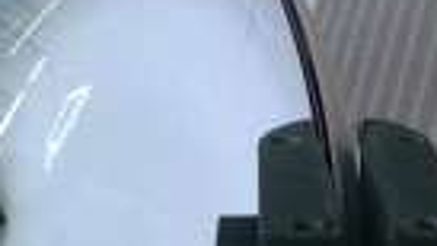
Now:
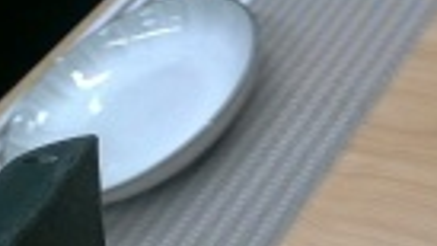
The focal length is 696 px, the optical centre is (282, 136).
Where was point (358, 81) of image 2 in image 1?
out of view
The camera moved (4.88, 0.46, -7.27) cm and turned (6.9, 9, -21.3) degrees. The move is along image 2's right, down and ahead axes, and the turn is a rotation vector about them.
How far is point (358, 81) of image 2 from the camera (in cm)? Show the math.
In image 1: out of view, so can't triangulate
Estimated depth ≈ 39.1 cm
